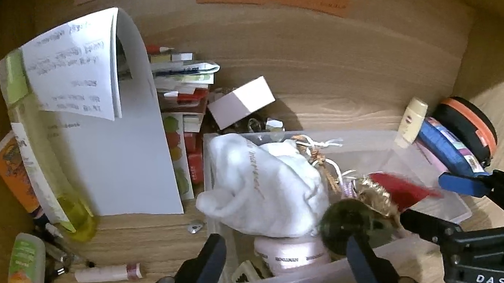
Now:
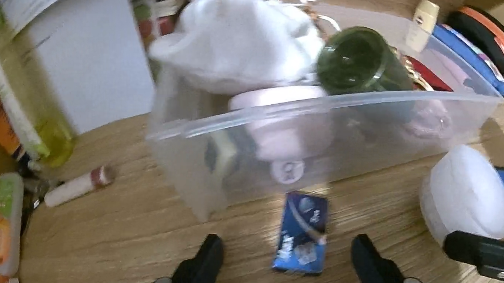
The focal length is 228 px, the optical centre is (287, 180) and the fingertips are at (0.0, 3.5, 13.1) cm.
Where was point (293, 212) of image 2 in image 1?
out of view
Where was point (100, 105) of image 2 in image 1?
[126, 199]
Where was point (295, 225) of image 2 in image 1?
out of view
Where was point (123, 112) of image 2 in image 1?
[148, 208]
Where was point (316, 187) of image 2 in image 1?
out of view
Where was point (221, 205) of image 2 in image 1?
out of view
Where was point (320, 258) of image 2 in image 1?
out of view
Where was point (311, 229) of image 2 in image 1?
out of view
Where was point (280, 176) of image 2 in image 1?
out of view
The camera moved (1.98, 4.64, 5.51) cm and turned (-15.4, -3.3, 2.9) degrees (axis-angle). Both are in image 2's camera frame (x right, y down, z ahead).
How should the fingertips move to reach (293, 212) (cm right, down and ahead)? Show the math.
Same point in image 1: out of view, so can't triangulate
Depth by eye ≈ 13.3 cm
Right of the camera = (x − centre x) × depth / focal length = (293 − 287) × 13.3 / 228 = 0.4 cm
Down from the camera = (y − centre y) × depth / focal length = (212 − 180) × 13.3 / 228 = 1.9 cm
From the fingertips = (right, down, depth) − fingertips = (0.4, 1.9, 13.3) − (0.0, 3.5, 13.1) = (0.4, -1.6, 0.2) cm
Between the fingers? maybe
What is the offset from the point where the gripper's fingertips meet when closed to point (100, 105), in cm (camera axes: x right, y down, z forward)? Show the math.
Same point in image 1: (126, 199)
Lens distortion: too large to triangulate
Depth by eye ≈ 16.0 cm
Right of the camera ≈ -18.5 cm
Down from the camera ≈ -7.3 cm
From the fingertips = (right, down, depth) − fingertips = (-18.5, -7.3, 16.0) − (0.0, 3.5, 13.1) = (-18.5, -10.8, 2.9) cm
Between the fingers? no
